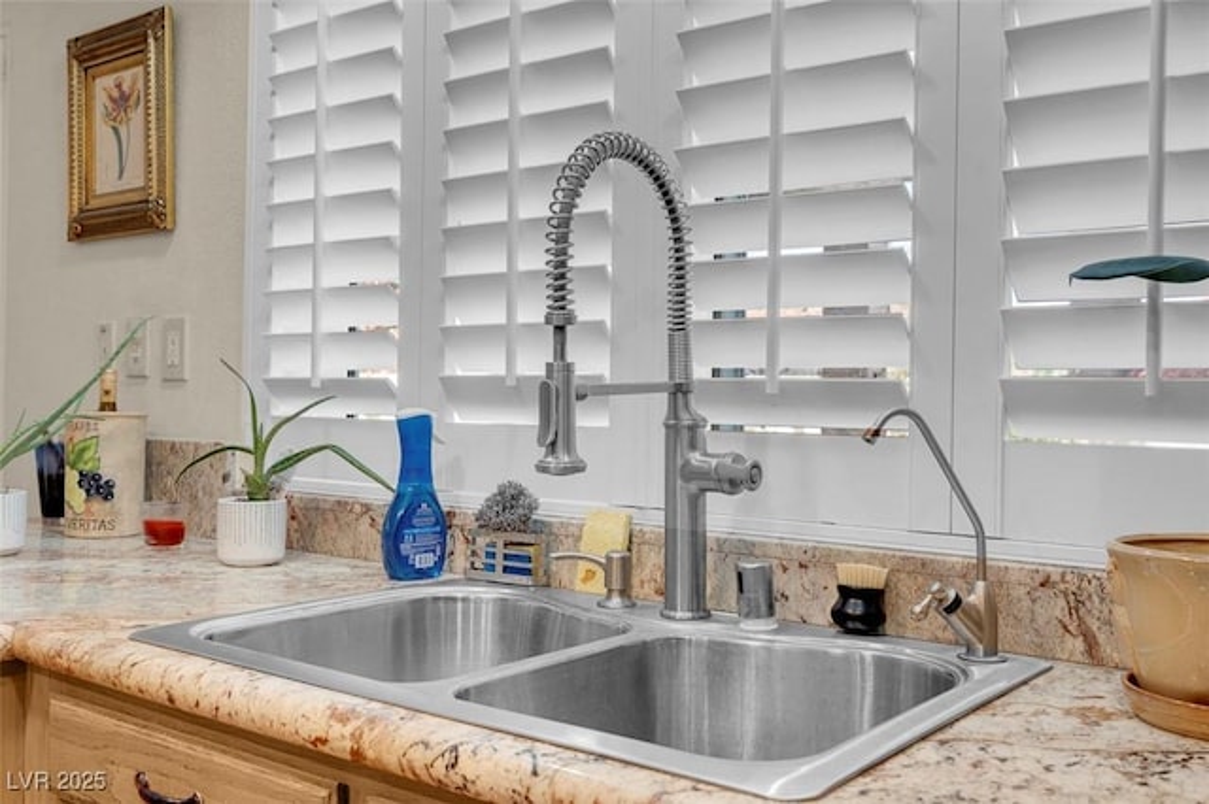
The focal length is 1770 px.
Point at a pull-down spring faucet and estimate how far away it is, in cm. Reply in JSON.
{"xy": [681, 412], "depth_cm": 206.6}
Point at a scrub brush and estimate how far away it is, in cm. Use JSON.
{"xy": [860, 599], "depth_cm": 195.8}
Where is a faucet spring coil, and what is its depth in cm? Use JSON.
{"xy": [569, 206], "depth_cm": 196.2}
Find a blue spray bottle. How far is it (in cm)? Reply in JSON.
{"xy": [414, 506], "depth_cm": 233.0}
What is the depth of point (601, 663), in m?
1.909
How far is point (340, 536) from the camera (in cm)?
257.2
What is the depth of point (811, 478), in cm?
207.6
